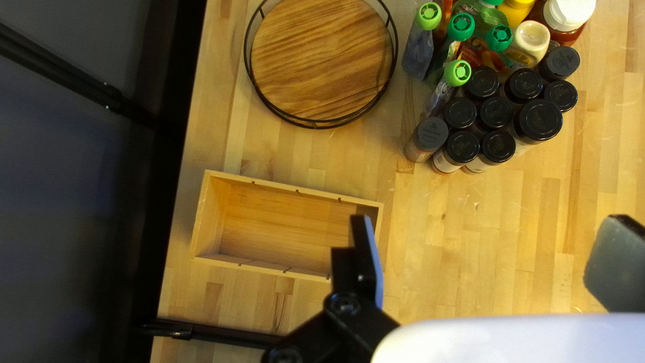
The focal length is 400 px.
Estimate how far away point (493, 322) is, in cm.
8.0
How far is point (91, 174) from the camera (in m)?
0.678
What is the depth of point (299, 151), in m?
0.655
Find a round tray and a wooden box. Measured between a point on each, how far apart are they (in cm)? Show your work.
Round tray: pixel (320, 46), depth ≈ 64.2 cm
Wooden box: pixel (271, 224), depth ≈ 63.9 cm
Gap in the image plane ≈ 29.7 cm
Depth gap = 64.2 − 63.9 = 0.3 cm
Distance = √(gap in the image plane² + depth gap²) = √(29.7² + 0.3²) = 29.7 cm
